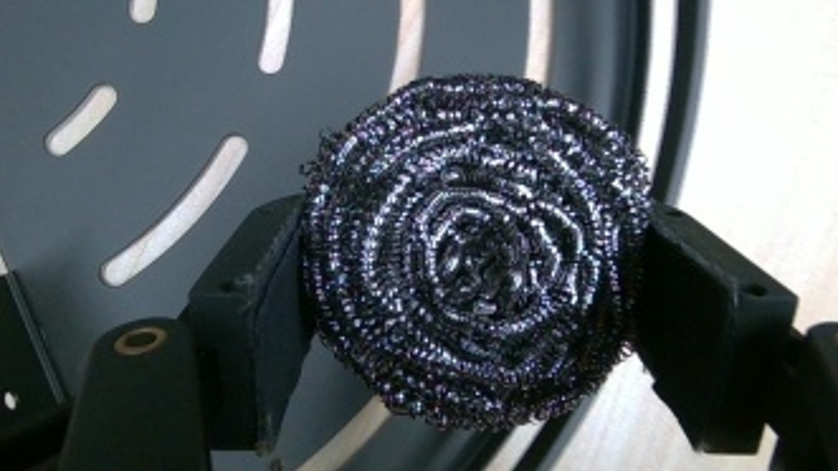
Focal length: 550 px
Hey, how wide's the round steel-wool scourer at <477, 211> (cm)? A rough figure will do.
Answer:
5 centimetres
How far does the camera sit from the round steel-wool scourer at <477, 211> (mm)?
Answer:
82 millimetres
